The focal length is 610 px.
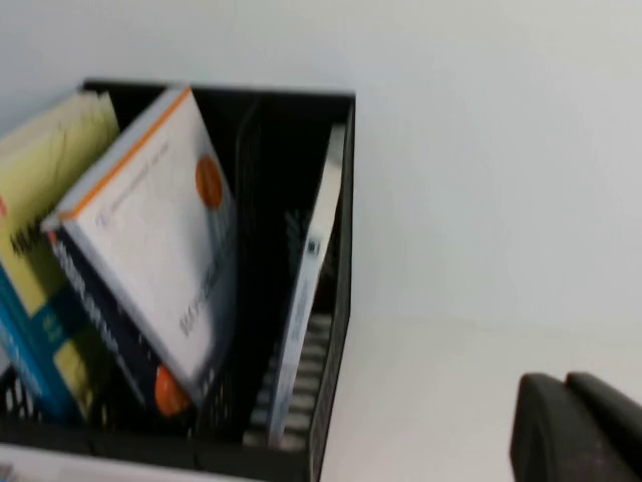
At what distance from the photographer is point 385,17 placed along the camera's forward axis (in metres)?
0.512

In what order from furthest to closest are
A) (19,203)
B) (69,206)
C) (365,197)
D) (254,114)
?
(365,197) > (254,114) > (19,203) > (69,206)

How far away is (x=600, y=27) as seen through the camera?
0.494 metres

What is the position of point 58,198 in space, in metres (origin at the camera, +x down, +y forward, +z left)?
(-0.045, 0.491, 0.208)

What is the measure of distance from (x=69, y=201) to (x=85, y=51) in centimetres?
22.2

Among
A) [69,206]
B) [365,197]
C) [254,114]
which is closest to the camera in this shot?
[69,206]

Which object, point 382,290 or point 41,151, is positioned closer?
point 41,151

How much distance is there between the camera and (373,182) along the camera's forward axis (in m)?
0.602

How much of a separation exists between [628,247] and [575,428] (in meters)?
0.578

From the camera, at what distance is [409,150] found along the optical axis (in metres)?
0.577

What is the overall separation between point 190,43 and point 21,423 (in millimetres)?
344

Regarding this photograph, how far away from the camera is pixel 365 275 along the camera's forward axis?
26.40 inches

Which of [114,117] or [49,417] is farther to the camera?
[114,117]

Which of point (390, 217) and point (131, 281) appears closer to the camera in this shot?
point (131, 281)

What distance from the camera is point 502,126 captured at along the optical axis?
0.551m

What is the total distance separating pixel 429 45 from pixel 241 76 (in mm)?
170

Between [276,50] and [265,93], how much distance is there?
0.126 feet

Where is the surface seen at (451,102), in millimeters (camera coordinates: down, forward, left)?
(-135, 545, -119)

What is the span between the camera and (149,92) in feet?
1.851

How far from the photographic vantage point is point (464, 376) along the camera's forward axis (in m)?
0.629

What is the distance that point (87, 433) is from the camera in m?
0.464

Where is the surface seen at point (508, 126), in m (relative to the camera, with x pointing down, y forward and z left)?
(-0.116, 0.550, -0.170)

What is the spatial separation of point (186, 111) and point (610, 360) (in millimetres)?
500
